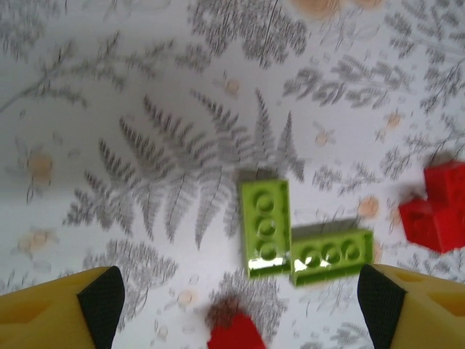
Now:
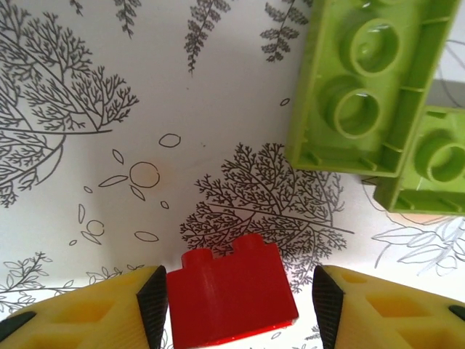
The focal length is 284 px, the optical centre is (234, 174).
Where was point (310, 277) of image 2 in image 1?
[275, 331]
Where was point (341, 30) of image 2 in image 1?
[253, 223]
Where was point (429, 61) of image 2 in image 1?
[288, 228]
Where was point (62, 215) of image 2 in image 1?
[146, 329]
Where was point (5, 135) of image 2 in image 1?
hidden
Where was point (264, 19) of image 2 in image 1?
[224, 223]
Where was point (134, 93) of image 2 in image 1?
[176, 264]
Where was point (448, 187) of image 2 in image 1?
[320, 269]
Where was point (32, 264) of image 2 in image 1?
out of view
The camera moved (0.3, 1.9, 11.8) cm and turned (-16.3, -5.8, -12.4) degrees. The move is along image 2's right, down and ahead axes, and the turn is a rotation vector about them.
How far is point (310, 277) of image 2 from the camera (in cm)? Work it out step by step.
In image 1: (275, 331)
Lens distortion: small
Without the rotation = (275, 331) rotated by (16.3, 5.8, 12.4) degrees = (275, 247)
Parallax in x = 275 - 310 = -35 px
Pixels from centre = 275 - 234 = 41 px
Depth = (focal length × move right - pixels from centre × move ahead) / parallax = (284 × 0.3 - 41 × 11.8) / (-35) = (85.2 - 483.8) / (-35) = -398.6 / (-35) = 11.4 cm
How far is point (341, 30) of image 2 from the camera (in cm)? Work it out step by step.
In image 1: (253, 223)
Lens distortion: small
Without the rotation = (253, 223) rotated by (16.3, 5.8, 12.4) degrees = (280, 148)
Parallax in y = 148 - 30 = 118 px
Pixels from centre = 148 - 174 = -26 px
Depth = (focal length × move down - pixels from centre × move ahead) / parallax = (284 × 1.9 - (-26) × 11.8) / 118 = (539.6 - (-306.8)) / 118 = 846.4 / 118 = 7.2 cm
